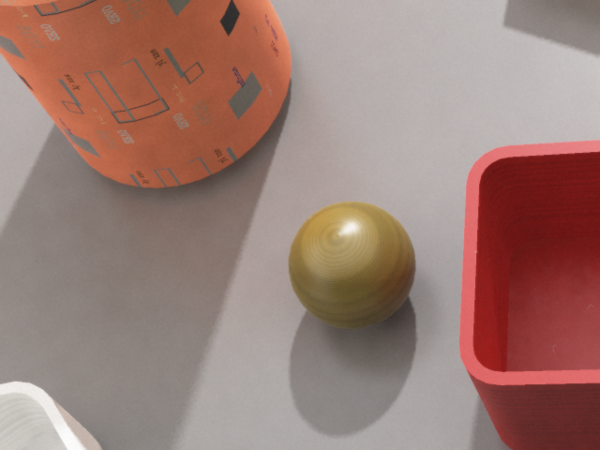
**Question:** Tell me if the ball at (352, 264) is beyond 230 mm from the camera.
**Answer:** yes

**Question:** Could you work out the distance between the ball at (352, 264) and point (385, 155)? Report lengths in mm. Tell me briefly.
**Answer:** About 69 mm.

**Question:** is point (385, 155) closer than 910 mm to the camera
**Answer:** yes

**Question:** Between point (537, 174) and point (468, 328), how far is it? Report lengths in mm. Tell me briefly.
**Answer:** Roughly 57 mm.

